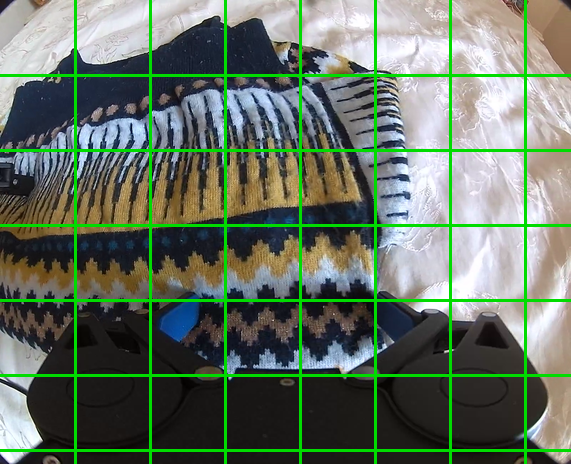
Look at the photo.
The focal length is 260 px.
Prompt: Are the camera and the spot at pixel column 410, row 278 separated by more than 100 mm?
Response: yes

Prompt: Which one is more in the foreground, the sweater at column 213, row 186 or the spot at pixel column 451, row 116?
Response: the sweater at column 213, row 186

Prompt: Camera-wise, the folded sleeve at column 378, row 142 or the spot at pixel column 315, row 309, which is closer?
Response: the spot at pixel column 315, row 309

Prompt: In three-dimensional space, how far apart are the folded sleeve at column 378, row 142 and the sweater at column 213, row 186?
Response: 102 mm

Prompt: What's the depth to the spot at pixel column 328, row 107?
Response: 166 mm

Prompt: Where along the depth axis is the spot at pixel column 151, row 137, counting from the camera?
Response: 156 mm

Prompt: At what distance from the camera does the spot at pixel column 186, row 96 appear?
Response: 153 mm

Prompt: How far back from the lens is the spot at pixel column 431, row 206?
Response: 159 mm

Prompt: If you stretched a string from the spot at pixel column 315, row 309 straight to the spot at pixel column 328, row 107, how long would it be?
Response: 130 mm

